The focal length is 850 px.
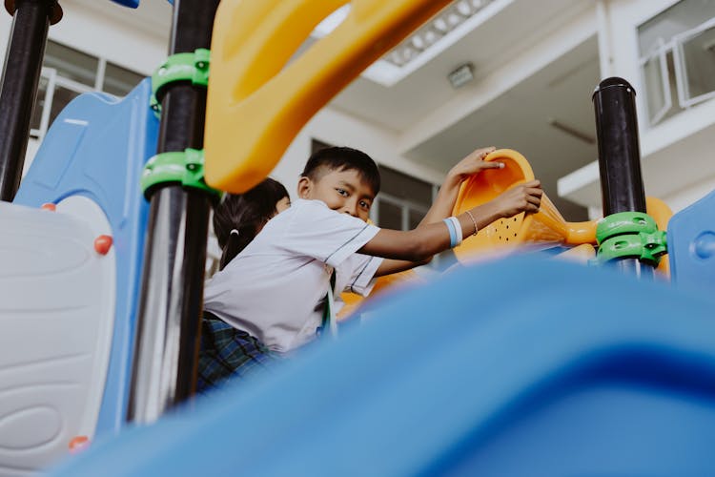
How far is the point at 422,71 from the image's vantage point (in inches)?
211

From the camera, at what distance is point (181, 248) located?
0.54 meters

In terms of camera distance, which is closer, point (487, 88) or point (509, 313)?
point (509, 313)

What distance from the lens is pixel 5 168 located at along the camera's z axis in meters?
0.98

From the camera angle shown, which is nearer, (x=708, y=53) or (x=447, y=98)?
(x=708, y=53)

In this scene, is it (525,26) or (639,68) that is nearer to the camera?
(639,68)

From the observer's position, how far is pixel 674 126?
3.95 metres

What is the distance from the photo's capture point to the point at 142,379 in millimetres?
494

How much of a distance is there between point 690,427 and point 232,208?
1.11m

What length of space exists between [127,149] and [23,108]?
14.0 inches

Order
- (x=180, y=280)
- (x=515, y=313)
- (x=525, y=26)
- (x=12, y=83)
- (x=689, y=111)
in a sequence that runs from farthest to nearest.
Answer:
(x=525, y=26)
(x=689, y=111)
(x=12, y=83)
(x=180, y=280)
(x=515, y=313)

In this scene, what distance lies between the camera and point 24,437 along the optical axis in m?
0.59

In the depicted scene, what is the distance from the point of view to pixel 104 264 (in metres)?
0.65

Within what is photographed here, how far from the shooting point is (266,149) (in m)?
0.55

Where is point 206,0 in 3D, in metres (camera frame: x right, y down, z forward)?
(-0.11, -0.18, 0.65)

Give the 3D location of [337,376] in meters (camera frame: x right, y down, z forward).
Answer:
(-0.01, 0.04, 0.22)

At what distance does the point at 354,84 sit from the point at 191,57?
4.88 metres

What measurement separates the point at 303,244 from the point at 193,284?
54 cm

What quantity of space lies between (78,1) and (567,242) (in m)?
4.23

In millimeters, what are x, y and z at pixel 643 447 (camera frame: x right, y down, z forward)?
(86, 63, 256)

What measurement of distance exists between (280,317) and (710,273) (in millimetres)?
507

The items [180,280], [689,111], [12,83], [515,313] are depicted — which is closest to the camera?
[515,313]

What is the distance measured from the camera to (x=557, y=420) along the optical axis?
0.25 m
